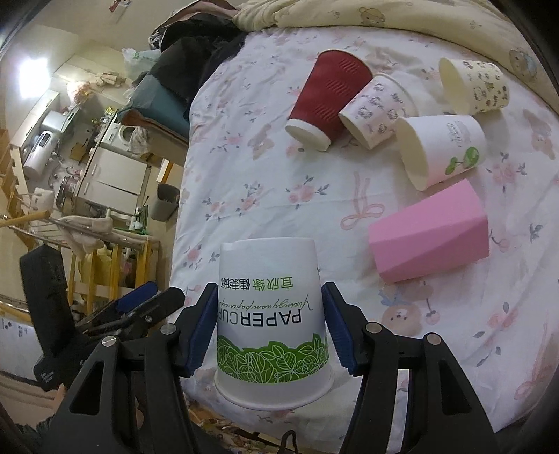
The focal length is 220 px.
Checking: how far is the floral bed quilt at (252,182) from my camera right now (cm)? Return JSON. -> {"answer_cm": 31.8}
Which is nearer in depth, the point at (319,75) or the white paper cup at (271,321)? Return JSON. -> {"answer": "white paper cup at (271,321)"}
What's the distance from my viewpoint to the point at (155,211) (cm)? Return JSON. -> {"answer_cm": 144.4}
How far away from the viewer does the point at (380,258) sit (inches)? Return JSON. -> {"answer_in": 5.7}
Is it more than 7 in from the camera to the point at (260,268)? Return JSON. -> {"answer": false}
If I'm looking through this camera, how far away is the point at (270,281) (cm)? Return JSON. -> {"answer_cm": 9.0}
